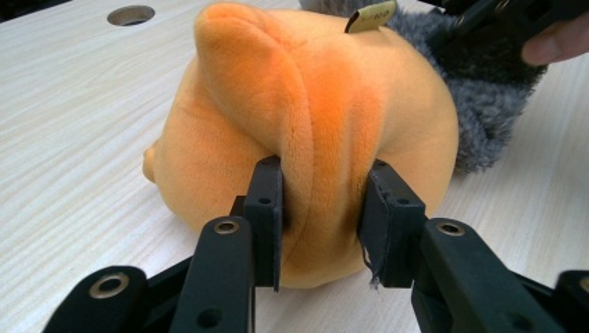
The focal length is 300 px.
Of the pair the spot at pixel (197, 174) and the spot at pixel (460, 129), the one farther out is the spot at pixel (460, 129).
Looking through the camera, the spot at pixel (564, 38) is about 4.9 in away.
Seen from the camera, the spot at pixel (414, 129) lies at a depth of 3.9 in.
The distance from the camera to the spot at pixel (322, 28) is 3.5 in.
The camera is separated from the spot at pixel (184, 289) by 2.0 in.
